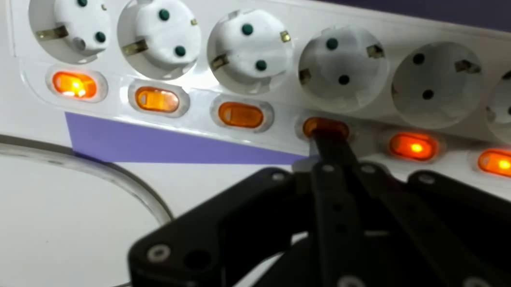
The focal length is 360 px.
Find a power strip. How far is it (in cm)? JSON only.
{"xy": [203, 46], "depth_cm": 16.1}
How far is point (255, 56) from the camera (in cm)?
17.0
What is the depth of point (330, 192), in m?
0.10
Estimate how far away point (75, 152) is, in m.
0.23
